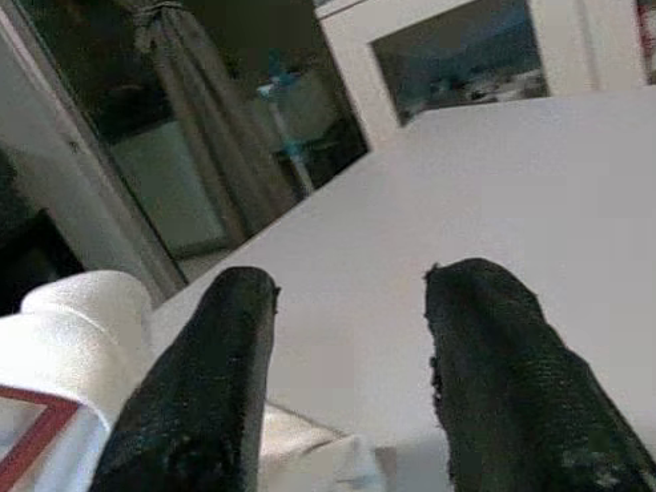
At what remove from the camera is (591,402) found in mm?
63

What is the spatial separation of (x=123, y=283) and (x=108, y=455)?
4.49 inches

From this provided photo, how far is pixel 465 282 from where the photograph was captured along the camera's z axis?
3.51 inches

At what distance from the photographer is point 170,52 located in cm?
120.7

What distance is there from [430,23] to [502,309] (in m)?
0.846

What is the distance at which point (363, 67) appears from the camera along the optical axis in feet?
2.920

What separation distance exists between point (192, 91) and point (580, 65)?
2.707ft

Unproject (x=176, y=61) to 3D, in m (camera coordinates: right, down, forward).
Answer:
(-0.351, -0.425, 1.212)

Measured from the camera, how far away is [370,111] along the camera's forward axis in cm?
93.1

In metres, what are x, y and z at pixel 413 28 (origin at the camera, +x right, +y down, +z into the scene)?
(0.134, -0.345, 0.845)

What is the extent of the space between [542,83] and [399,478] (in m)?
0.757

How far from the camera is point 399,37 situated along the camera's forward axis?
0.857 m

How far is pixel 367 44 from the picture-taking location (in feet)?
2.840

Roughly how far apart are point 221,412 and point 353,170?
652 mm

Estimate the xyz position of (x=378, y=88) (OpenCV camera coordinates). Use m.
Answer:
(0.085, -0.268, 0.905)

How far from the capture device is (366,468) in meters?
0.258

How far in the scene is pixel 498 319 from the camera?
3.02 inches

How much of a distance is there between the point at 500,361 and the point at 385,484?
212 mm
